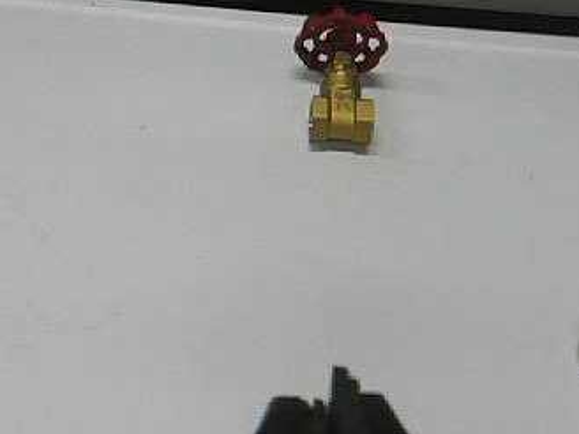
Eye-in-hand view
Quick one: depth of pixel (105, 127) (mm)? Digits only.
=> 470
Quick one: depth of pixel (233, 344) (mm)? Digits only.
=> 382
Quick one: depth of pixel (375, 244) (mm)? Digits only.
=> 429
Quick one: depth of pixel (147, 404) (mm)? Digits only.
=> 358
